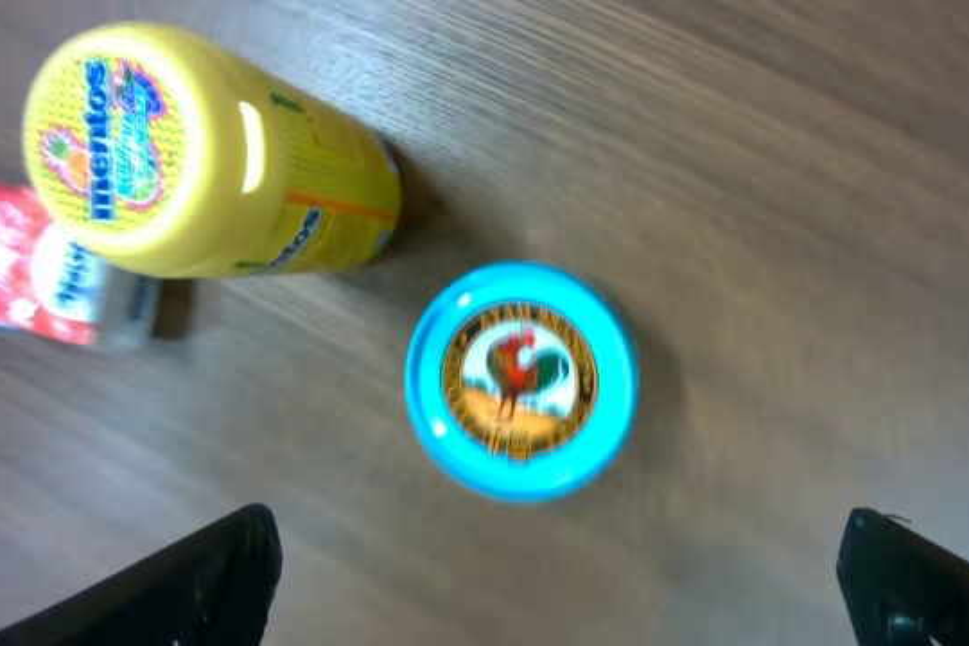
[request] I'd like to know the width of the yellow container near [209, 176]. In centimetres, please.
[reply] 5.2
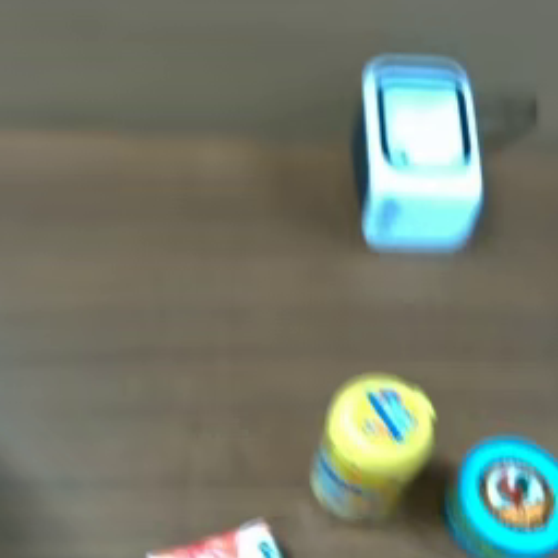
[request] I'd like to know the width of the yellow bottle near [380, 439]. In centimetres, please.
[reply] 5.4
